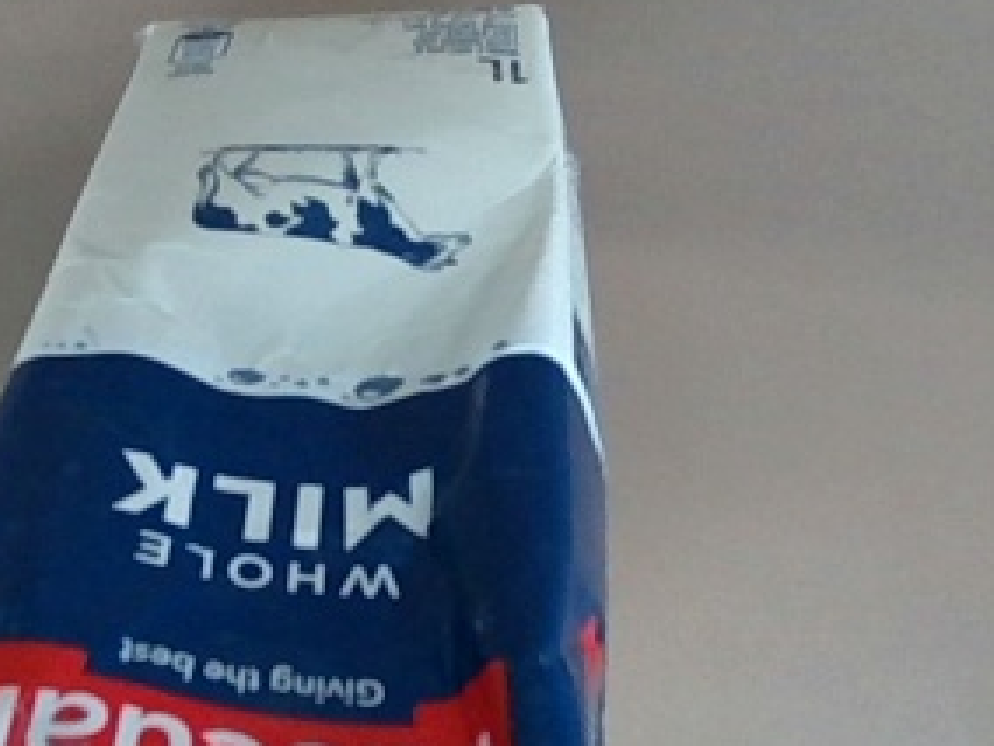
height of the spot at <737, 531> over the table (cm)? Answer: 0.0 cm
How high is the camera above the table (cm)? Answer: 30.9 cm
